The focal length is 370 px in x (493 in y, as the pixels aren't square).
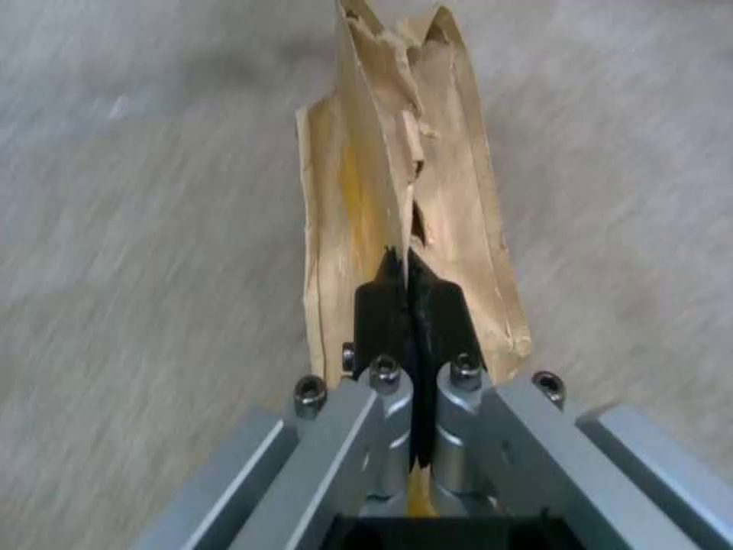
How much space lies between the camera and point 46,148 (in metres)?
0.231

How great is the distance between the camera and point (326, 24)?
32.7 cm

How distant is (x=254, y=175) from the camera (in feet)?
0.801

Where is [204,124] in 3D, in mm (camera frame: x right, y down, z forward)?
(-113, -80, 257)

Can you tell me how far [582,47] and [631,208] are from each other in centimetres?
16.6

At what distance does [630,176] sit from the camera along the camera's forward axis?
300 millimetres

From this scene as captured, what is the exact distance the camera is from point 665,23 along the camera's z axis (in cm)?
42.7

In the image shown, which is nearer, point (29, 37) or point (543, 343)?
point (543, 343)

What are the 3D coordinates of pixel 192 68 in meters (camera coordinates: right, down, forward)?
(-0.132, -0.119, 0.280)

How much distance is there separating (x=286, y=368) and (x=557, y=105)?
0.290 m

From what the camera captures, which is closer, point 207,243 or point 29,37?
point 207,243

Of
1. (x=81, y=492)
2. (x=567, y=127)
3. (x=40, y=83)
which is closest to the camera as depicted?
(x=81, y=492)

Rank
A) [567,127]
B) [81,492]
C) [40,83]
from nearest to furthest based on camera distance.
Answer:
[81,492] → [40,83] → [567,127]

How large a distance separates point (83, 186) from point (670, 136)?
0.461 meters

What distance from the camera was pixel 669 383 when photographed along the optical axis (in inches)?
8.74

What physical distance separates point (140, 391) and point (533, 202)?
0.262 m

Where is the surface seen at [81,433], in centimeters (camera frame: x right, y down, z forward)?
(-13.0, 5.3, 16.7)

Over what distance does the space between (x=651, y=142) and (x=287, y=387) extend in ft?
1.137

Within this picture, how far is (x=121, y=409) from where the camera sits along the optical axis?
0.570 ft

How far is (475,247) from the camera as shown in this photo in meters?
0.174

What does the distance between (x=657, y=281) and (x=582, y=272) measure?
5.7cm

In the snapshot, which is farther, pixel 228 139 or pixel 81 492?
pixel 228 139

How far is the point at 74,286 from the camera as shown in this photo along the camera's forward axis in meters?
0.196
